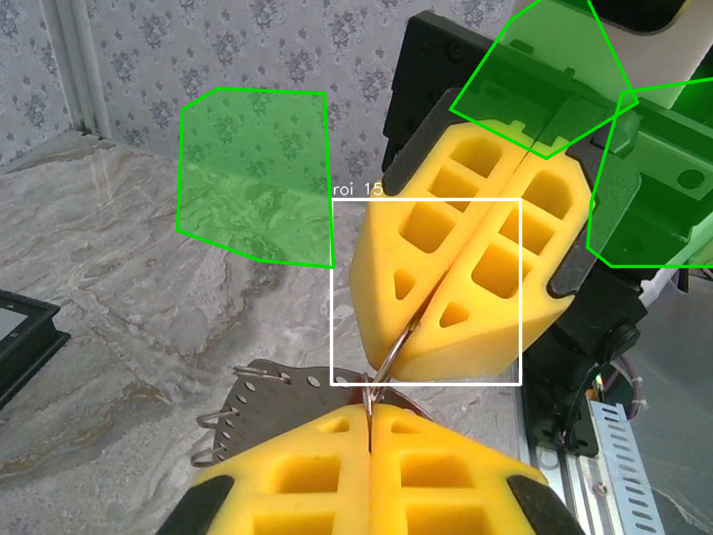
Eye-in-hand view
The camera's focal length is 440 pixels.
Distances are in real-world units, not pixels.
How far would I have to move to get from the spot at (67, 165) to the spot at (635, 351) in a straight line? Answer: 825 mm
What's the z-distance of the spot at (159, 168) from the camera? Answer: 670 mm
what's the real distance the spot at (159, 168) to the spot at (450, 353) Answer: 687 mm
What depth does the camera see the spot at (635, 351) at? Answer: 550 mm
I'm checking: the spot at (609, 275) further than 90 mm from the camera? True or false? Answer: True
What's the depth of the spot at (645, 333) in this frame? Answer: 580 mm
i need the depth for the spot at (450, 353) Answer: 93 mm
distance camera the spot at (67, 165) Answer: 634 mm
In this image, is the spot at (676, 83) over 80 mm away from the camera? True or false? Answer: True
